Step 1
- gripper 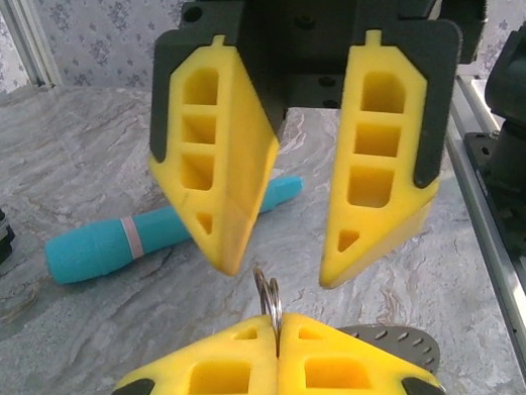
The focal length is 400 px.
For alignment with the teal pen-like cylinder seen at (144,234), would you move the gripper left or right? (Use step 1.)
left
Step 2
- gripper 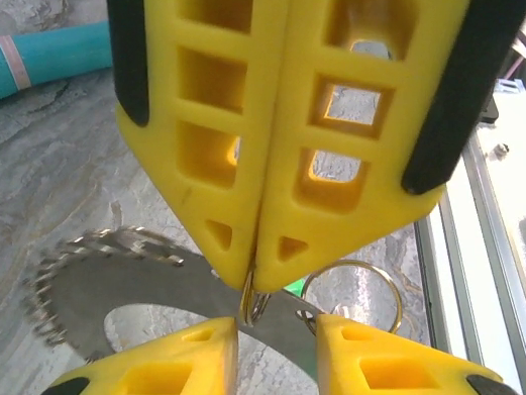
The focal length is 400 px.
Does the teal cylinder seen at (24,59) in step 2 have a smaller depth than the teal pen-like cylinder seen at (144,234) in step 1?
yes
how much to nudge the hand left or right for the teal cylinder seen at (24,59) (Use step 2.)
left: 7 inches
